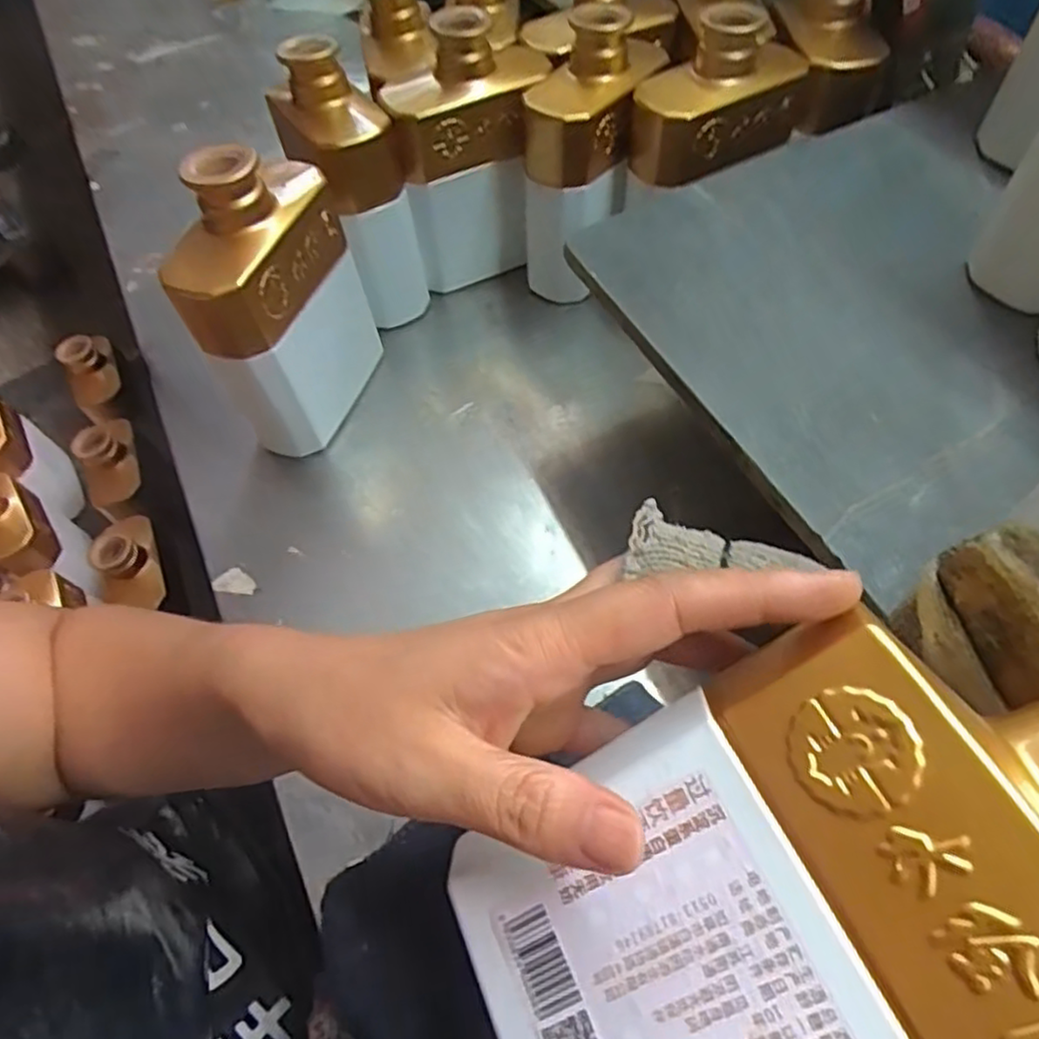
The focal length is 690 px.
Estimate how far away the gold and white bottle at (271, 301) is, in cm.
41.2
